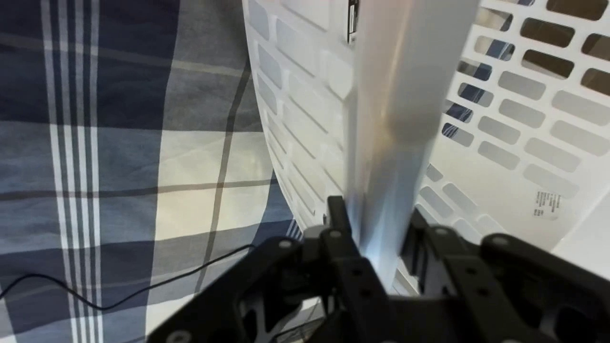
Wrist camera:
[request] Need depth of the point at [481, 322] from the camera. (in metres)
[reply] ~0.077 m
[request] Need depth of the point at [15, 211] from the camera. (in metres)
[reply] ~0.344 m
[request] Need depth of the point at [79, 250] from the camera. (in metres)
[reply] ~0.411 m
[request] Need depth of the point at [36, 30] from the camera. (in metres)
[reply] ~0.267 m
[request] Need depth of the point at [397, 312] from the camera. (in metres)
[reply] ~0.089 m
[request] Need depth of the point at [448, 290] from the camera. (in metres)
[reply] ~0.101 m
